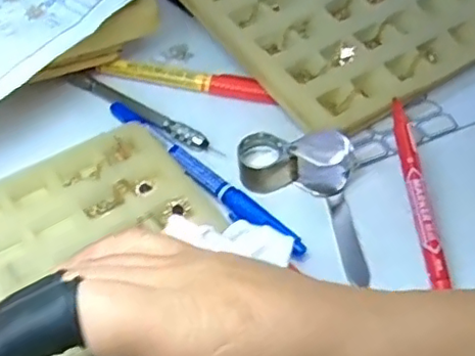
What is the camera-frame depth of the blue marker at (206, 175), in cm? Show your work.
Edges: (111, 104), (302, 257)
Actual size parallel to the image plane ≈ 12.8 cm
Apparent size = √((302 − 111)² + (257 − 104)²) = 245 px
Focal length ≈ 620 px
Depth = focal length × actual size ÷ apparent size = 620 × 12.8 ÷ 245 = 32.4 cm
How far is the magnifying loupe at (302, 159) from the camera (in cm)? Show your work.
Edges: (238, 162), (353, 162)
Actual size parallel to the image plane ≈ 5.9 cm
Apparent size = 353 − 238 = 115 px
Depth = focal length × actual size ÷ apparent size = 620 × 5.9 ÷ 115 = 31.8 cm
